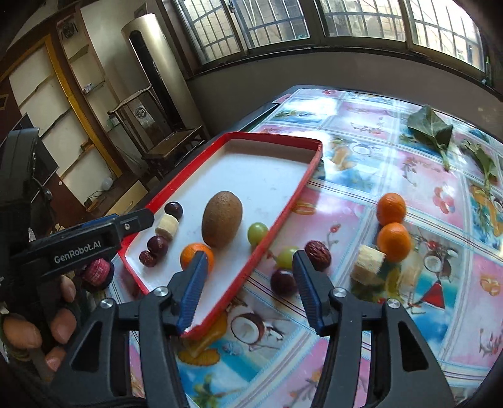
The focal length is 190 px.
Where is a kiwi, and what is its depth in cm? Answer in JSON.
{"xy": [222, 216], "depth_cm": 19.2}
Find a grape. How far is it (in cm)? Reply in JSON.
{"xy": [257, 230], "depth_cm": 19.0}
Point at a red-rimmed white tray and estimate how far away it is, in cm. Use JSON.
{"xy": [268, 169], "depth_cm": 28.2}
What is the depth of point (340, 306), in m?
0.067
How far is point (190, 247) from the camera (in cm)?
17.8
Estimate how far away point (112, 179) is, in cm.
157.8
